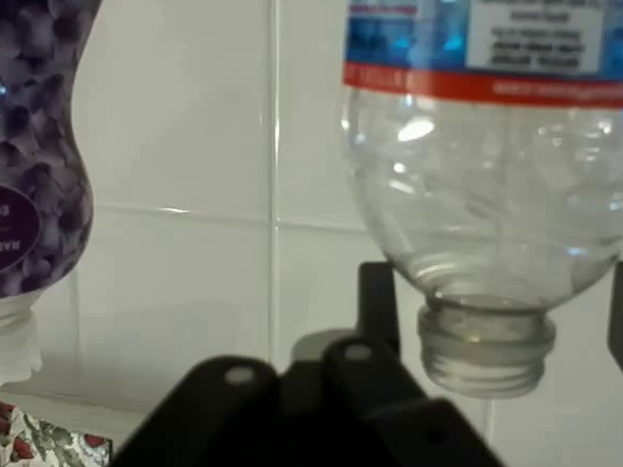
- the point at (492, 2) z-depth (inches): 4
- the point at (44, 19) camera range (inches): 8
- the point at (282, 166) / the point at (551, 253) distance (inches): 10
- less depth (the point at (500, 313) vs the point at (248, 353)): point at (500, 313)
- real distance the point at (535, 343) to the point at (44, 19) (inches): 6
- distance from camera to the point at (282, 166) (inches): 14
